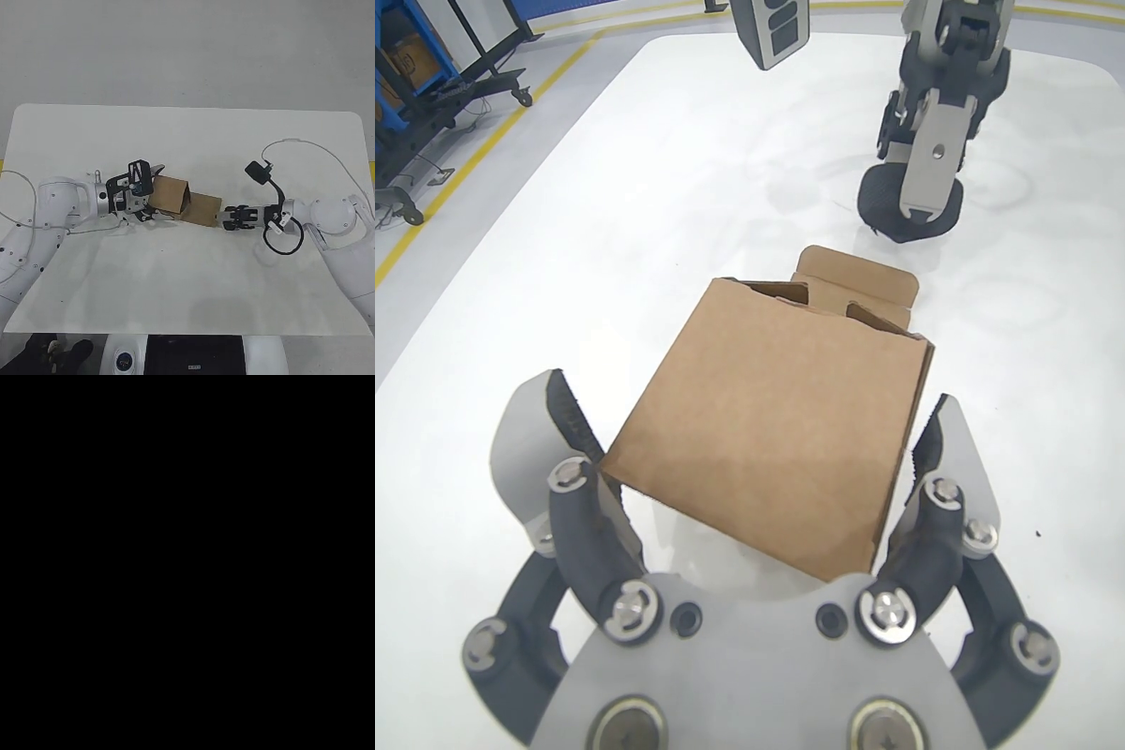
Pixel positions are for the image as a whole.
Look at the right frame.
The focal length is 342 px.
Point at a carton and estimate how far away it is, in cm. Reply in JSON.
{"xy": [770, 426], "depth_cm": 9.8}
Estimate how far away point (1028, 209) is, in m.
0.247
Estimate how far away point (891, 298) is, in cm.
19.4
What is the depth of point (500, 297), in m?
0.243
